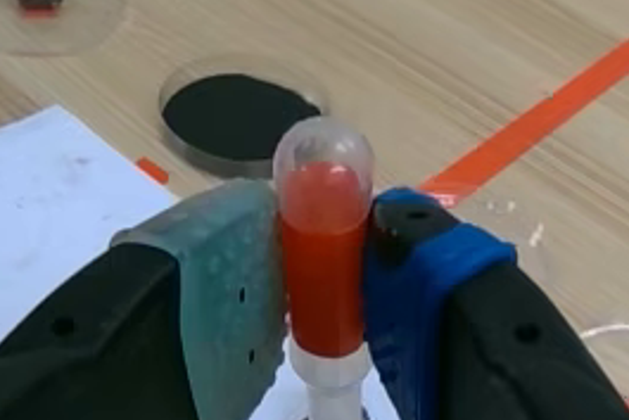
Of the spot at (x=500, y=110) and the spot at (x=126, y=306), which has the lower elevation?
The spot at (x=500, y=110).
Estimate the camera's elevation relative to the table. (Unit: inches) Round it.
12 in.
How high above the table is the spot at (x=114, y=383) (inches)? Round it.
9 in.
